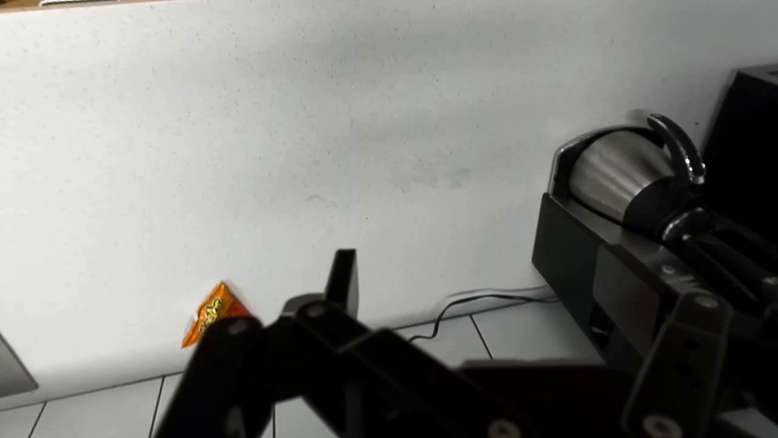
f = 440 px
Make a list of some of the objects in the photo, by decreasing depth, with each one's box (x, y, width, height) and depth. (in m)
- black appliance: [703, 64, 75, 181], 0.749 m
- orange snack bag: [181, 282, 69, 66], 0.738 m
- stainless steel carafe: [569, 114, 136, 123], 0.688 m
- black coffee maker: [532, 114, 246, 304], 0.674 m

